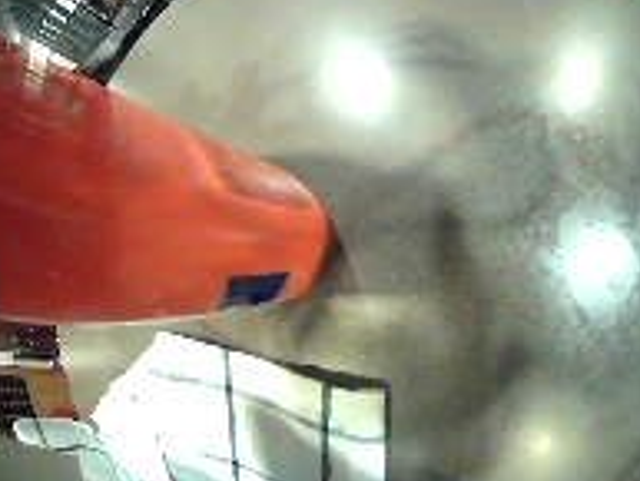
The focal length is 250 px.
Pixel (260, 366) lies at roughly 11.5 centimetres from the camera.
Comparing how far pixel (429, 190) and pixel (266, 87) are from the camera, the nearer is pixel (429, 190).
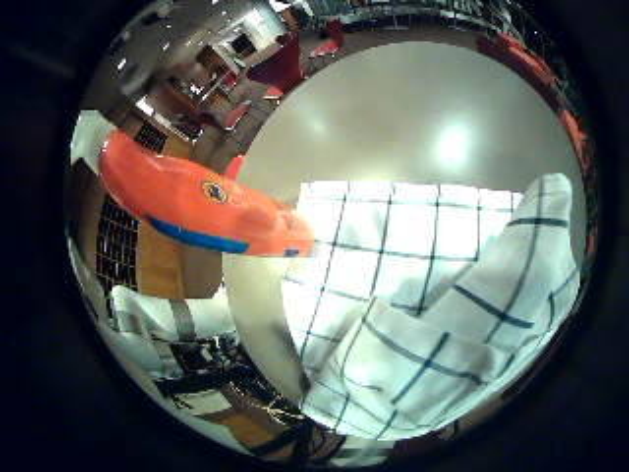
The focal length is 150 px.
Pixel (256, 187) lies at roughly 26.3 centimetres from the camera.
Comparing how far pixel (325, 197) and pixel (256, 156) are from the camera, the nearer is pixel (325, 197).
